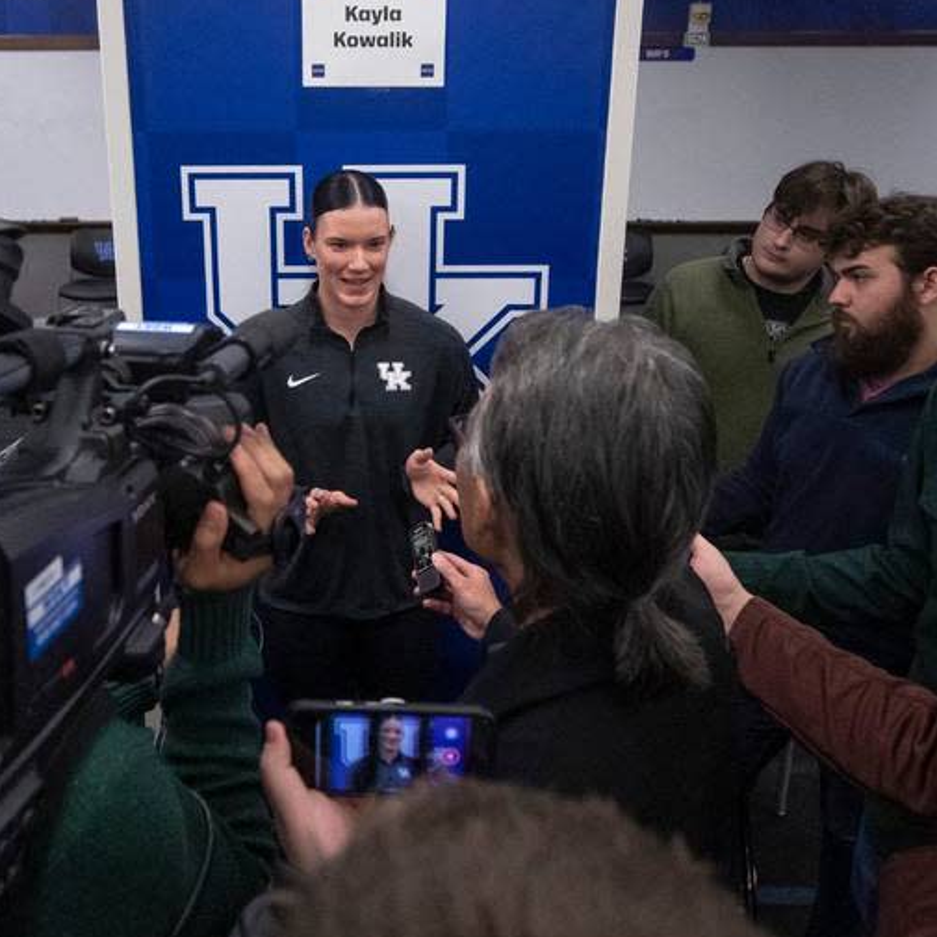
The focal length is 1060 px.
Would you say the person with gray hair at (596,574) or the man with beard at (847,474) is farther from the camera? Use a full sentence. Of the pair the person with gray hair at (596,574) and the man with beard at (847,474), the one farther out is the man with beard.
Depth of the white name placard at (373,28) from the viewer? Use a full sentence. Along the camera's viewing axis, the white name placard at (373,28) is 1.77 m out.
